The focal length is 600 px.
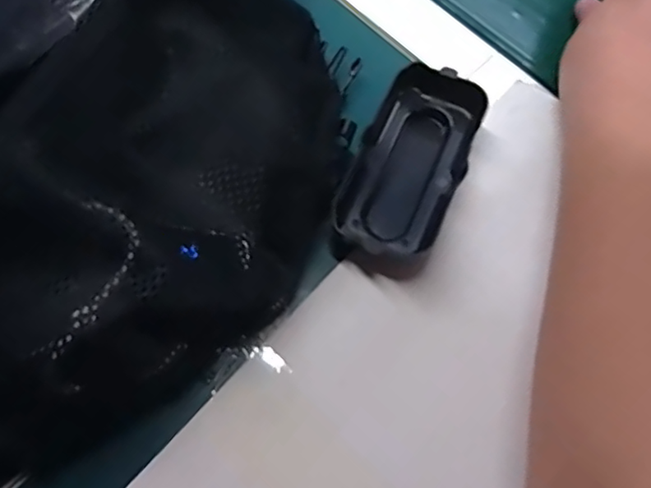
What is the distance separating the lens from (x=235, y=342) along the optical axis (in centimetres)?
29.3

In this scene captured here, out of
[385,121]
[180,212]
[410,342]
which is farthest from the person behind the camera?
[385,121]

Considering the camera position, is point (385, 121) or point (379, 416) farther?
point (385, 121)

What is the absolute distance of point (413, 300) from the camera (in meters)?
0.308

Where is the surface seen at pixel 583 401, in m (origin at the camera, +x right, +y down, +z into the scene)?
(0.096, 0.059, 0.240)

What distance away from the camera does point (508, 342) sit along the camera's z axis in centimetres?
29.7

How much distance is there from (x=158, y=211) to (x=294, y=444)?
126mm

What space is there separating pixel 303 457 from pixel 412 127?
7.25 inches

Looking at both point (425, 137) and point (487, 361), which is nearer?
point (487, 361)

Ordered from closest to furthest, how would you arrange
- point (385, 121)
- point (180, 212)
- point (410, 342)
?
point (180, 212) → point (410, 342) → point (385, 121)

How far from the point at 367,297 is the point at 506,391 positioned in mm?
76

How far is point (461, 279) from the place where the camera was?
313 millimetres

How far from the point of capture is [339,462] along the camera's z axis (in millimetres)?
287

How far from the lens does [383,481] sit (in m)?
0.284

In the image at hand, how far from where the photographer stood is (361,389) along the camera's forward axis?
29.3cm

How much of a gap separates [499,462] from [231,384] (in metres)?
0.125

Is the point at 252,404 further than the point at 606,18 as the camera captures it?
No

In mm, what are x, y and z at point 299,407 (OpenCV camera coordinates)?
(-13, 77, 291)

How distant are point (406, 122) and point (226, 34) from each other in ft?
0.375

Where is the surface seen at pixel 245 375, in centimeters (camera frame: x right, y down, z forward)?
(-3.9, 6.3, 29.1)

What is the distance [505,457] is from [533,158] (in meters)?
0.157

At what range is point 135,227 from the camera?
260mm

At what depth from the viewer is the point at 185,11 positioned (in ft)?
0.893
